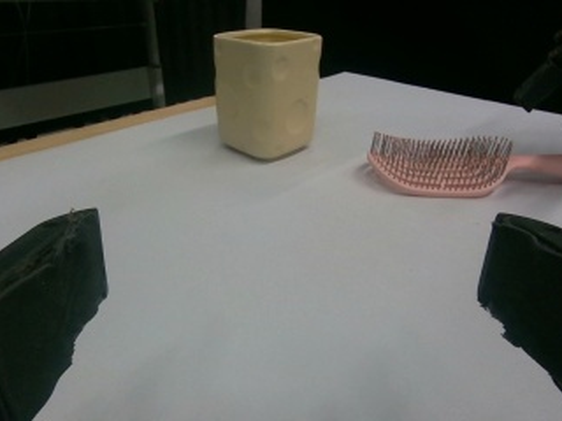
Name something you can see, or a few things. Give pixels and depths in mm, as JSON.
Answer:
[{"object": "cream cup", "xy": [267, 92], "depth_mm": 335}, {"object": "hairbrush", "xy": [439, 167], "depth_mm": 344}]

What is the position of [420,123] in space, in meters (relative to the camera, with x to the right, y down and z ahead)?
(0.175, -0.110, 0.491)

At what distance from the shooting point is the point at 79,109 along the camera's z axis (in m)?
1.64

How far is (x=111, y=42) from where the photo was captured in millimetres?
1614

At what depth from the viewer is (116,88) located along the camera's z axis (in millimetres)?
1710

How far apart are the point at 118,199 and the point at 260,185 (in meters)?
0.12

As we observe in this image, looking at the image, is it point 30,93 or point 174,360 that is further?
point 30,93

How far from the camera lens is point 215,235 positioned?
0.27 meters

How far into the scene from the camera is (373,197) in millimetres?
328

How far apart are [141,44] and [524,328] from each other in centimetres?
193.0

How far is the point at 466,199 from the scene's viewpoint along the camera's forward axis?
331 mm

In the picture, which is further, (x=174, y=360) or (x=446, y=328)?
(x=446, y=328)

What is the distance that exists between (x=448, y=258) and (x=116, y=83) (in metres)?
1.79

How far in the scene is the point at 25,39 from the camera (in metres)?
1.39

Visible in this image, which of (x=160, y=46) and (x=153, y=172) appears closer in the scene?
(x=153, y=172)

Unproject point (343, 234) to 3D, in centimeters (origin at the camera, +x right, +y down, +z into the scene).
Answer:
(4.4, 1.7, 27.9)

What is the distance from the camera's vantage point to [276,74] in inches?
12.96

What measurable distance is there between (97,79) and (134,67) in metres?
0.19
